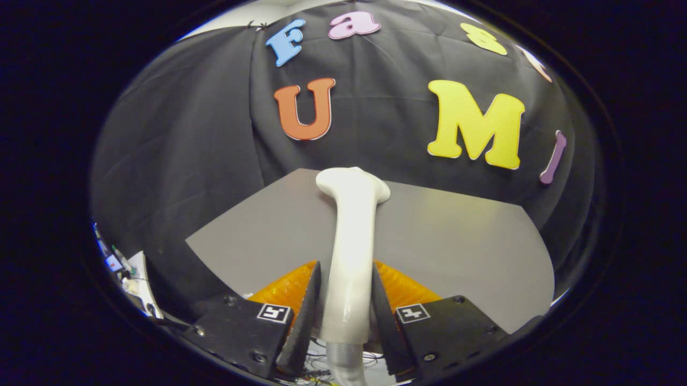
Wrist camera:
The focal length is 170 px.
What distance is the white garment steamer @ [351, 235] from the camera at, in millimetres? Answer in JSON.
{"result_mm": 150}
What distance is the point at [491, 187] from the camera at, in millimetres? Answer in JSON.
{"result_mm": 458}
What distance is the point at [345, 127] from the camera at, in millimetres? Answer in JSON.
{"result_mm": 571}
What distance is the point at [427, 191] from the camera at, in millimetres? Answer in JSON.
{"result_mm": 306}
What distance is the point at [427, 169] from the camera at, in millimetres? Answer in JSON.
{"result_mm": 552}
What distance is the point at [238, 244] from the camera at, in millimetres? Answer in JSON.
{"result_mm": 176}
